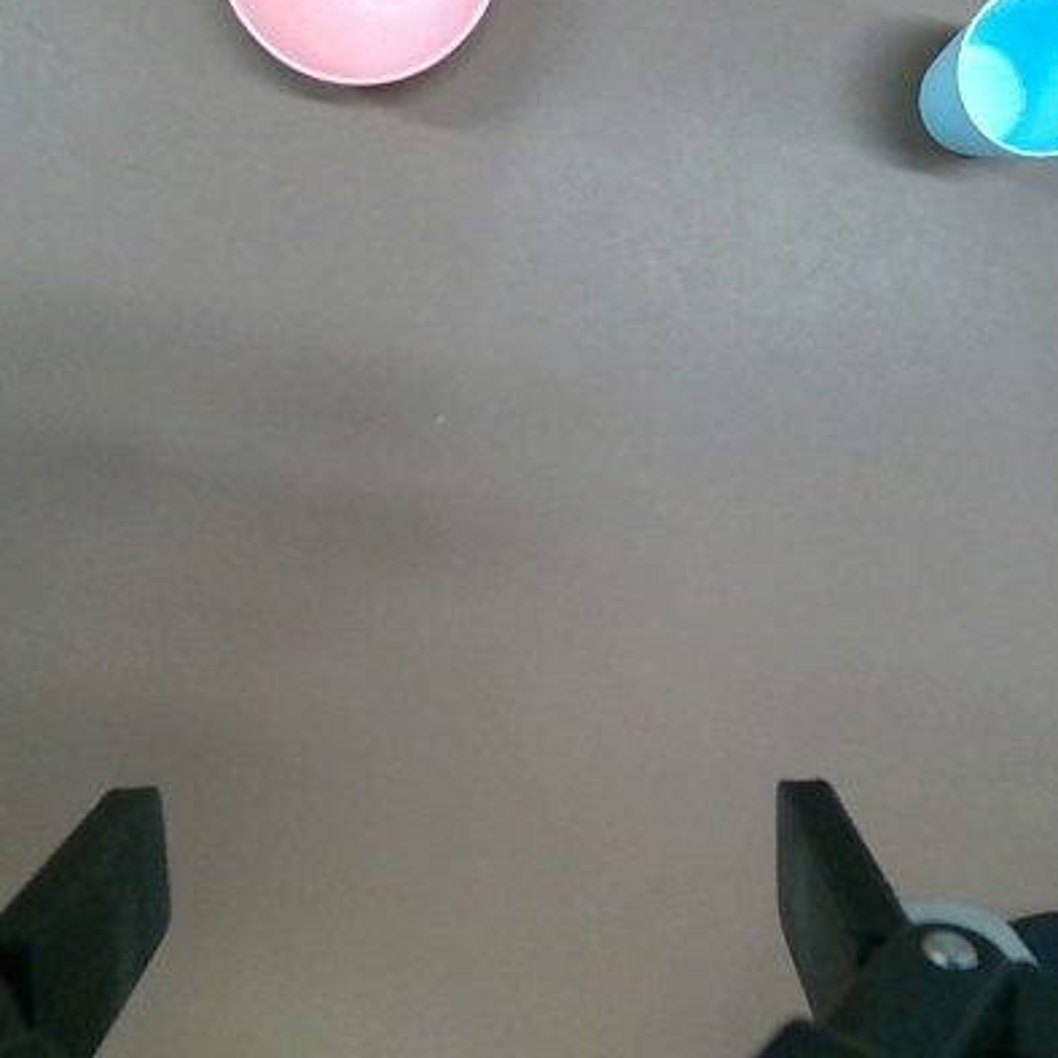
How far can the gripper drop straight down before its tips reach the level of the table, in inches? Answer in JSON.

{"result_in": 15.5}

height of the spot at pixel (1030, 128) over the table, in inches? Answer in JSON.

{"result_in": 0.7}

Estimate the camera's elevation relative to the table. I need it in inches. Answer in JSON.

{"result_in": 21.5}

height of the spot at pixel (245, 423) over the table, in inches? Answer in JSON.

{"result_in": 0.0}

